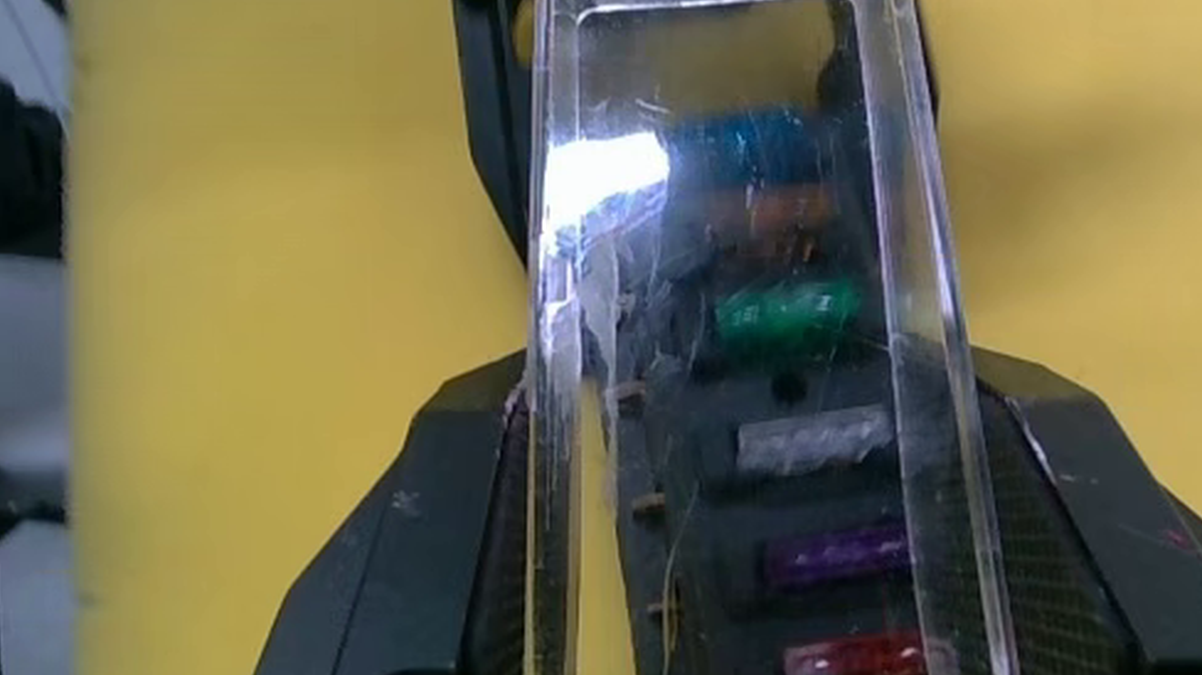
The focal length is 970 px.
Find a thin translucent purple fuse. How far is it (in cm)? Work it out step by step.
Location: (823, 550)
Opposite edges: (765, 569), (906, 545)
Apparent size = √((906 − 765)² + (569 − 545)²) = 143 px
Actual size ≈ 1.2 cm
Depth = focal length × actual size / apparent size = 970 × 1.2 / 143 = 8.1 cm
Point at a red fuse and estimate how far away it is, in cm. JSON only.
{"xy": [873, 668], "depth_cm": 8.2}
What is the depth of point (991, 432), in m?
0.083
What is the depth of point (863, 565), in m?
0.079
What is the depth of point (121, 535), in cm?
14.6
